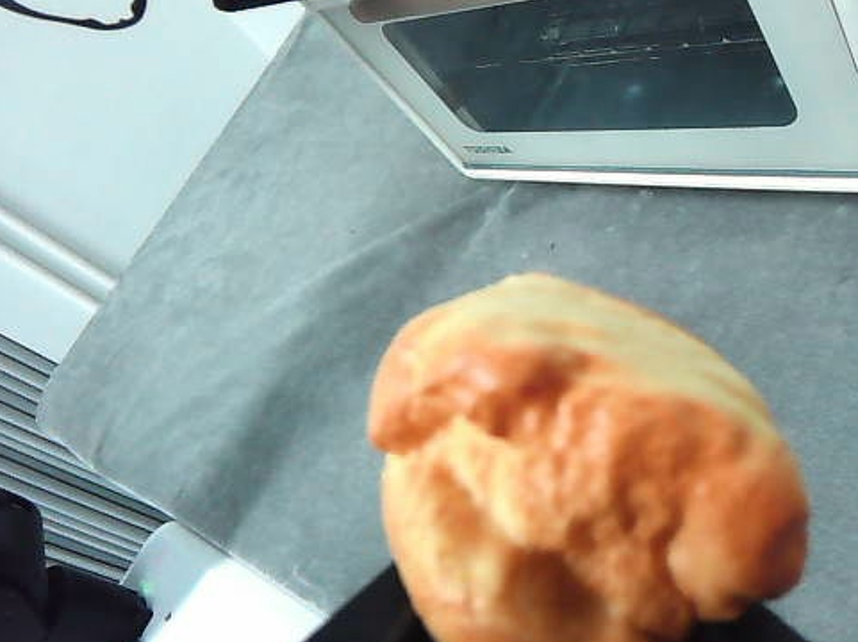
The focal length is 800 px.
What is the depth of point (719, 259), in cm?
43.7
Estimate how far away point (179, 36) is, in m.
1.475
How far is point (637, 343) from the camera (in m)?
0.096
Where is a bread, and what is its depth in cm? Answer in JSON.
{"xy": [594, 496], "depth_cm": 7.8}
